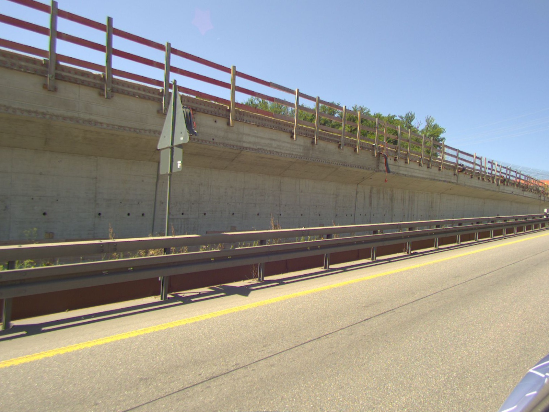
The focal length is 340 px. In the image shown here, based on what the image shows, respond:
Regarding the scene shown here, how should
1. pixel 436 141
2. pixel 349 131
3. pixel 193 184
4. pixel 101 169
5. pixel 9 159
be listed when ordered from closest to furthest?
pixel 9 159 → pixel 101 169 → pixel 193 184 → pixel 349 131 → pixel 436 141

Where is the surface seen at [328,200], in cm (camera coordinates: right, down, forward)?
(236, -23, 1499)

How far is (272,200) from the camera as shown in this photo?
504 inches

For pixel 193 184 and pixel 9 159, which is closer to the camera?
pixel 9 159

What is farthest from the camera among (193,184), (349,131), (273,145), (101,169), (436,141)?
(436,141)

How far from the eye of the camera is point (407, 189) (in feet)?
65.1

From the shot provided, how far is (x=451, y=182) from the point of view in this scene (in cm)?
2166

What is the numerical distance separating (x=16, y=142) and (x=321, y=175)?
1026 centimetres

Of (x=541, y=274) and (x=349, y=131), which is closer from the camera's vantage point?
(x=541, y=274)

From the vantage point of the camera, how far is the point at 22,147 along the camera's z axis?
299 inches

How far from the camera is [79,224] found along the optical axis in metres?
8.51

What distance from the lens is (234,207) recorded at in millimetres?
11639

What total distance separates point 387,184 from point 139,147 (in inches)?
526

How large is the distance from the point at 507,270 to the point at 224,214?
7890mm

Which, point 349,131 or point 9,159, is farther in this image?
point 349,131

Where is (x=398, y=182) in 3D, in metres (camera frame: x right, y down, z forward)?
(6.66, -1.20, 18.41)

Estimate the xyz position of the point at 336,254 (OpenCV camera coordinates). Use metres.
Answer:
(1.68, 1.28, 9.36)

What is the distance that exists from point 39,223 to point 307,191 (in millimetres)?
9266

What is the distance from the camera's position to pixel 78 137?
7.83 metres

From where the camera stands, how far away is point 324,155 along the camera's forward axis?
1316cm

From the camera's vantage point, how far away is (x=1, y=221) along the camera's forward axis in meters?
7.47

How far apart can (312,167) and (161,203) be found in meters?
5.95

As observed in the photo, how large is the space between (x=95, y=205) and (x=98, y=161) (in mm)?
1107
